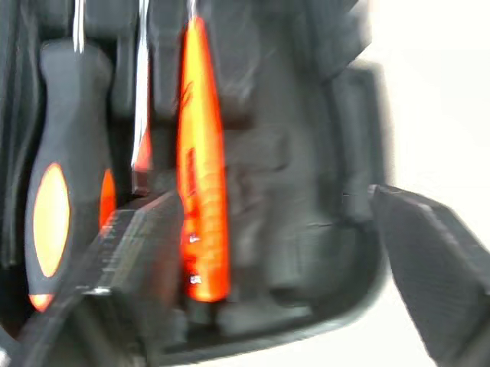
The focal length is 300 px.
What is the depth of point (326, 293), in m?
0.12
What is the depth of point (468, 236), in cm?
6.5
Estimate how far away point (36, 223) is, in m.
0.09
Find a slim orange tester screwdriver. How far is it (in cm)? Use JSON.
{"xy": [201, 181], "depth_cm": 11.1}
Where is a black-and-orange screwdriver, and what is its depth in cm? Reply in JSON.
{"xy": [72, 189], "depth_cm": 9.5}
